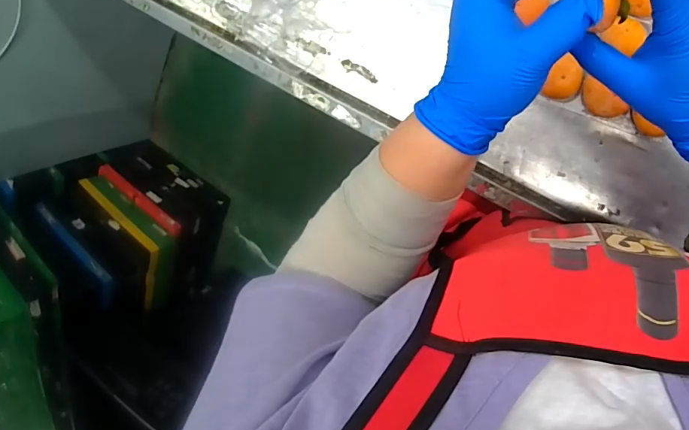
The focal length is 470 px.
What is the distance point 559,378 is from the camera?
0.637 feet

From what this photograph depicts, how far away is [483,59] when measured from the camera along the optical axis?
24.1 centimetres

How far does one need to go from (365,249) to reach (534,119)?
0.794 feet

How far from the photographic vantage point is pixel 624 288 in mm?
211

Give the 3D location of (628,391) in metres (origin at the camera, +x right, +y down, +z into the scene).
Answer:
(0.131, 0.092, 0.183)

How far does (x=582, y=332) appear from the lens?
0.196m

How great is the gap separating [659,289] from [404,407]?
0.148 meters

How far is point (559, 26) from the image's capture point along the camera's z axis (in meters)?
0.210

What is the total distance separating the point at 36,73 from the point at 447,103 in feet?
4.244

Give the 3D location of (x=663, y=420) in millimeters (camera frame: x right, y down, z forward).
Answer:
(136, 101, 159)

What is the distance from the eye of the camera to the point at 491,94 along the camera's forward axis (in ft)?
0.803

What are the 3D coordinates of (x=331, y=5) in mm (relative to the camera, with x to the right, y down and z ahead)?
(-22, -228, 475)

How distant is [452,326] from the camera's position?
217 millimetres

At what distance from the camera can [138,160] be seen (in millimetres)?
1458

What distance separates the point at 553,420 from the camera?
0.181 m
